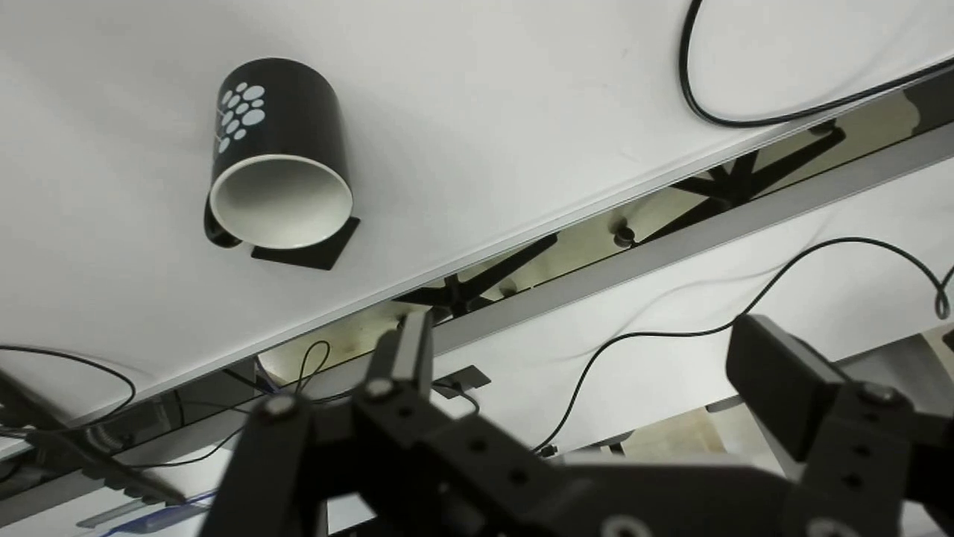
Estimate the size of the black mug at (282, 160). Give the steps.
Actual size ≈ 12.2 cm
Edges: (276, 248), (290, 60)
Size in the image = √((290 − 276)² + (248 − 60)²) = 189 px
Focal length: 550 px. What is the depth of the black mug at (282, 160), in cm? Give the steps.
Distance from the camera = focal length × actual size ÷ size in the image = 550 × 12.2 ÷ 189 = 35.5 cm
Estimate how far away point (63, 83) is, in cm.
33.7
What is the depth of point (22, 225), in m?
0.411
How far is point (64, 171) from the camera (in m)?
0.384
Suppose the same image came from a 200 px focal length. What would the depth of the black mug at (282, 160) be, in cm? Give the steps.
Distance from the camera = focal length × actual size ÷ size in the image = 200 × 12.2 ÷ 189 = 12.9 cm
